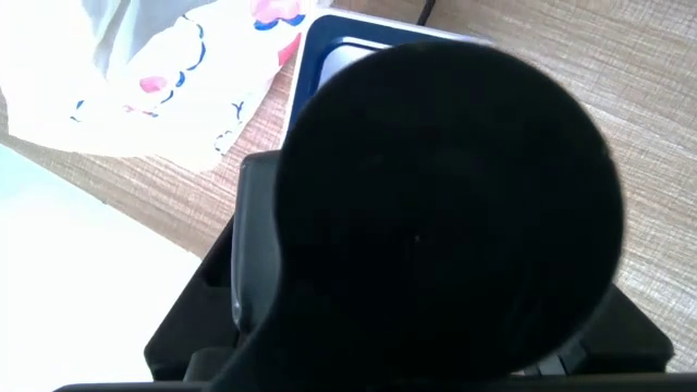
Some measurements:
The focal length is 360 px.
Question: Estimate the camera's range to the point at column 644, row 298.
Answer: ~20.2 centimetres

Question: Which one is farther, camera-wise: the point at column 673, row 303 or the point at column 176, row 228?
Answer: the point at column 176, row 228

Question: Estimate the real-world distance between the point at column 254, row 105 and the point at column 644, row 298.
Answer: ~26.6 centimetres

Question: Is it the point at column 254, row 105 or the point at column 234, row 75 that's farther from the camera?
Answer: the point at column 254, row 105

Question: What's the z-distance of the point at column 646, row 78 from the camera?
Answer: ~19.7 centimetres

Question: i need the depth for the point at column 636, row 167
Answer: ~20.0 centimetres

